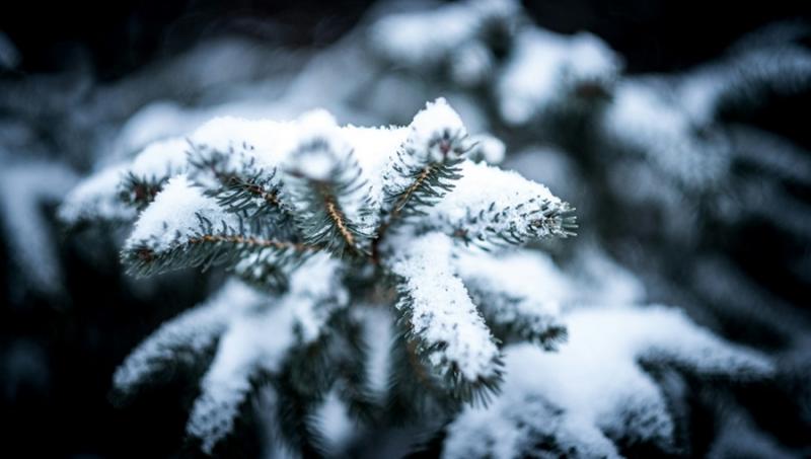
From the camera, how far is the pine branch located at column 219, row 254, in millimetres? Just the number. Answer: 225
